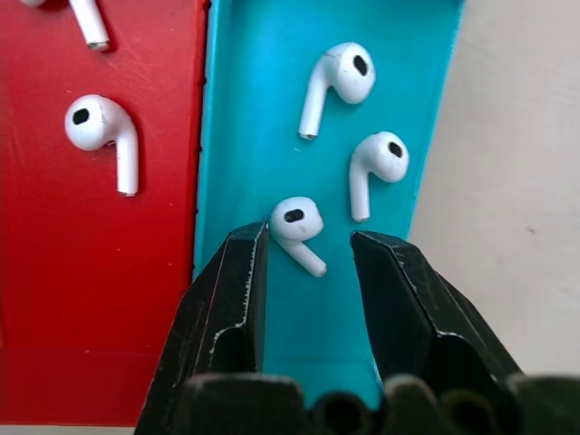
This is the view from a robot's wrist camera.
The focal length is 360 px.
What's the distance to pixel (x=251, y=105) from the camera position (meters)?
roughly 0.112 m

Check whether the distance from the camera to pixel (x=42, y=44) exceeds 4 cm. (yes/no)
yes

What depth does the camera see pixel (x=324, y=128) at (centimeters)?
roughly 11.8 cm

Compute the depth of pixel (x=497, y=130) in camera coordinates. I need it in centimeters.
roughly 12.6 cm

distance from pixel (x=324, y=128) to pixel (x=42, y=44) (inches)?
roughly 3.4 in

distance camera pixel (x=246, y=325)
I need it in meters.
roughly 0.059 m

